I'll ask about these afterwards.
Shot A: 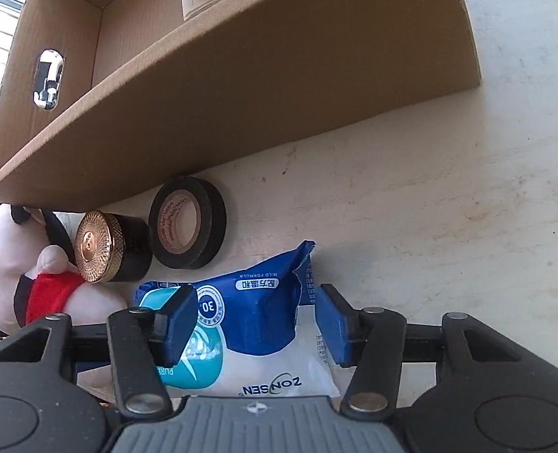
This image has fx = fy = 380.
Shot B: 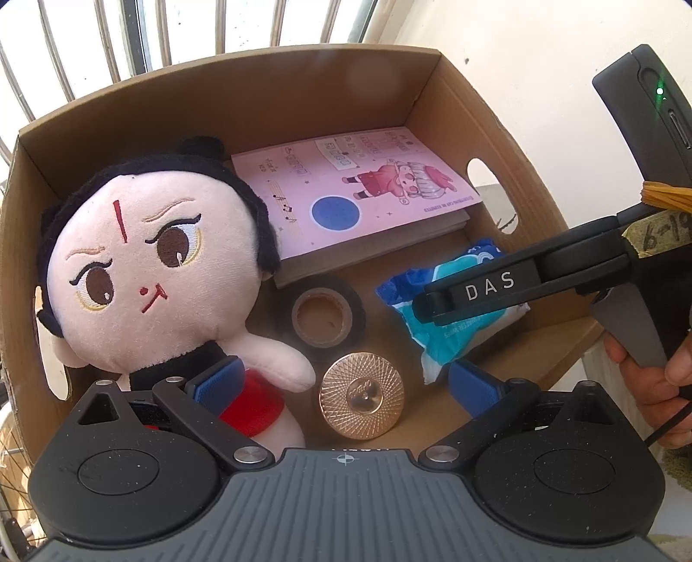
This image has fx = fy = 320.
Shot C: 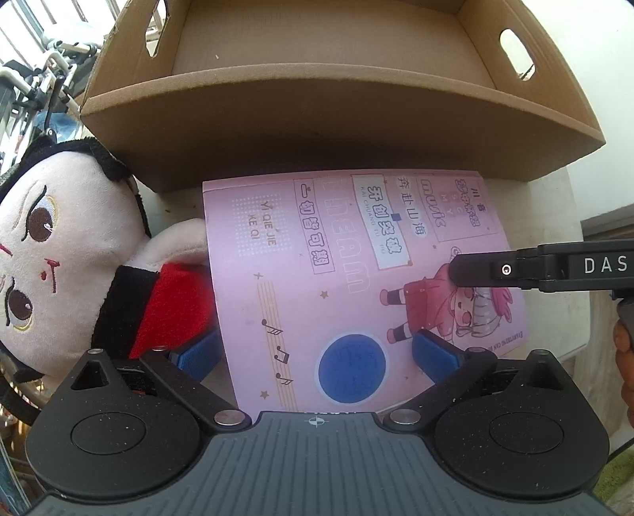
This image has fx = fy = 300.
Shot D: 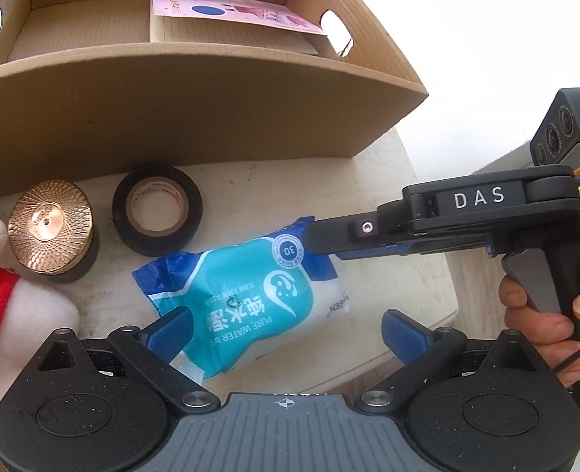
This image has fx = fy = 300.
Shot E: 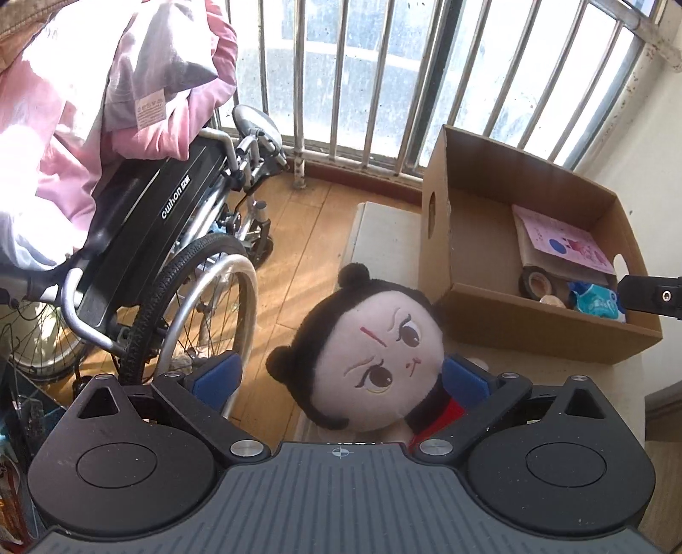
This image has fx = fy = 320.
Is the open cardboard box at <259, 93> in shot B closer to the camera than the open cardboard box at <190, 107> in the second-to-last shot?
no
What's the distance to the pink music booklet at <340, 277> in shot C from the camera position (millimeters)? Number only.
137
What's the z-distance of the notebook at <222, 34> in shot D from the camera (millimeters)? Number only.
254
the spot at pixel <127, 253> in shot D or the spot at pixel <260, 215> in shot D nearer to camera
spot at pixel <127, 253> in shot D
